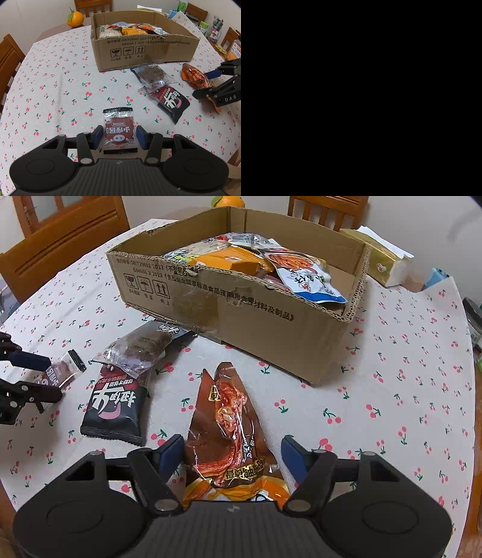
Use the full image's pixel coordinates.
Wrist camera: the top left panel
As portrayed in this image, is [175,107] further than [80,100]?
No

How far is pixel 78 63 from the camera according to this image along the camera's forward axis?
0.823 feet

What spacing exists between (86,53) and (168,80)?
0.220 meters

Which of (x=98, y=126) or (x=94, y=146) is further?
(x=98, y=126)

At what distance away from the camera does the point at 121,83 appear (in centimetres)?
21.4

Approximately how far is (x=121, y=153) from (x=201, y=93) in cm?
17.8

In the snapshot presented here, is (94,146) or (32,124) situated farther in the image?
(32,124)

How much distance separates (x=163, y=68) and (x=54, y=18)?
1.294 metres

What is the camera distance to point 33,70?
0.254m

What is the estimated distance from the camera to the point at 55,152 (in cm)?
6.1

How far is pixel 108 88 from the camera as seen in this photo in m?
0.208

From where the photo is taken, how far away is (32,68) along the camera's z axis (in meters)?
0.258

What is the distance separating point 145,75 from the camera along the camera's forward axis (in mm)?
195

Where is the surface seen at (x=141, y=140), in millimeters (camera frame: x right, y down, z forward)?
(24, 41, 114)

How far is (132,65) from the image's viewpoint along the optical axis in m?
0.231

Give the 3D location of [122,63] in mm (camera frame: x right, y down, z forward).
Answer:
(7, -77, 222)

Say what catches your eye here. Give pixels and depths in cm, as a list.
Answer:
- box (150, 49): 20.3 cm
- black packet (170, 102): 17.1 cm
- small red packet (119, 132): 14.7 cm
- orange fruit (75, 18): 36.2 cm
- cherry-print tablecloth (60, 90): 20.9 cm

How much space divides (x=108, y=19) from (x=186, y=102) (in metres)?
0.369
